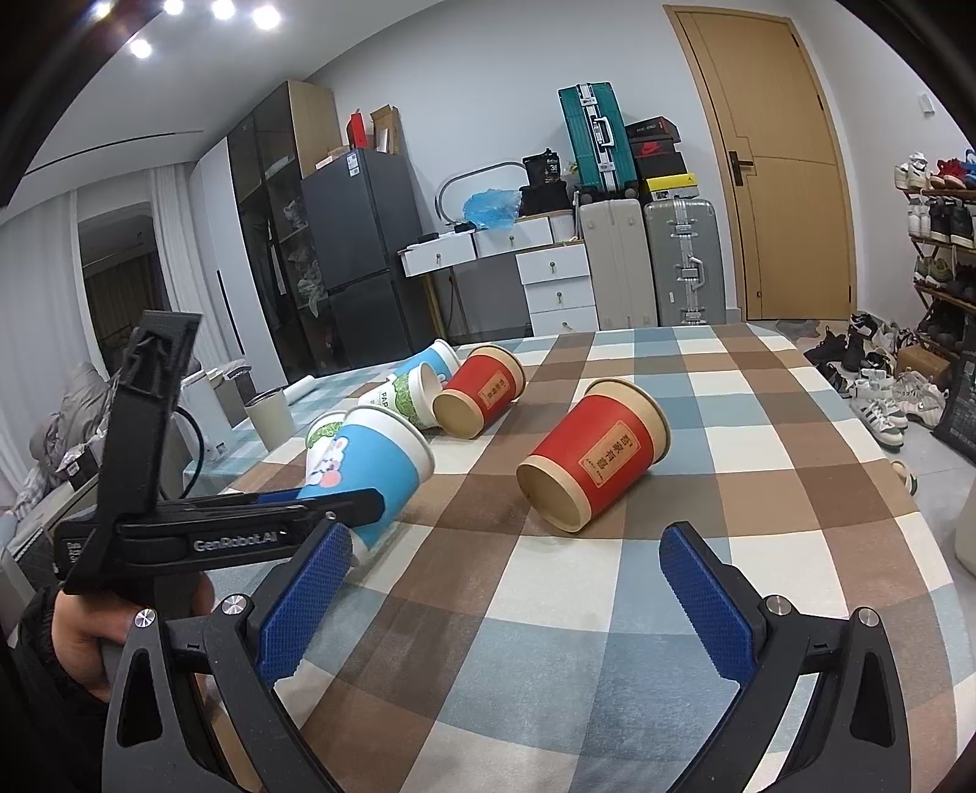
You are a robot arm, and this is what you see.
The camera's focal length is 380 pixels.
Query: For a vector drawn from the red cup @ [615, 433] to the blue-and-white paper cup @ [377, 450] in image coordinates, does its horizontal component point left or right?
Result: left
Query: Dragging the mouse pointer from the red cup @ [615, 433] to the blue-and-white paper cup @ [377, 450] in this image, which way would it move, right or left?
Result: left
